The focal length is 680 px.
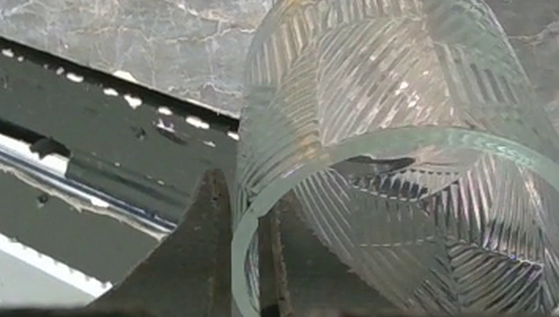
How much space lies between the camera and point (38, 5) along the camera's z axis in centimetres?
30.4

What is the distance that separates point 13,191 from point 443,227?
0.895ft

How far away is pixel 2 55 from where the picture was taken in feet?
1.072

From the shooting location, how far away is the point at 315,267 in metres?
0.093

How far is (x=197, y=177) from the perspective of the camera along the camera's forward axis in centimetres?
30.7

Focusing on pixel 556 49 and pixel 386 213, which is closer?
pixel 386 213

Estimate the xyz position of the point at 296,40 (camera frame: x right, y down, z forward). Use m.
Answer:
(0.004, -0.025, 0.145)

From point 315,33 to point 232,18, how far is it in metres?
0.130

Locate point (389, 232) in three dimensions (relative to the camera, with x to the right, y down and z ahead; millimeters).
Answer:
(25, 16, 157)

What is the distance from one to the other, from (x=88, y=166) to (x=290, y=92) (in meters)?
0.223

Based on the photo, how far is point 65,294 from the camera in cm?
38.4

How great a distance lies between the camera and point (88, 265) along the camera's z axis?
361 millimetres

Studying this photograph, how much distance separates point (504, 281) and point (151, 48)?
0.189 m

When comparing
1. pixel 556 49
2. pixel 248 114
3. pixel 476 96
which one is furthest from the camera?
pixel 556 49

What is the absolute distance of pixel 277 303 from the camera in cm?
8.0

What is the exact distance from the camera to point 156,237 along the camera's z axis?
0.329 metres

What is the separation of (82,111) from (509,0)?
0.197 m

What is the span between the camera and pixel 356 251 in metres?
0.153

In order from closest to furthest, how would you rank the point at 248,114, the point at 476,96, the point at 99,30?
1. the point at 476,96
2. the point at 248,114
3. the point at 99,30

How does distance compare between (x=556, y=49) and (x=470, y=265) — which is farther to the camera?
(x=556, y=49)

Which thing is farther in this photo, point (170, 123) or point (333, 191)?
point (170, 123)

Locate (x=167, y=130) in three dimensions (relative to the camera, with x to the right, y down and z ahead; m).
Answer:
(-0.050, -0.013, 0.302)

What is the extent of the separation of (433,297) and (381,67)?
0.175ft
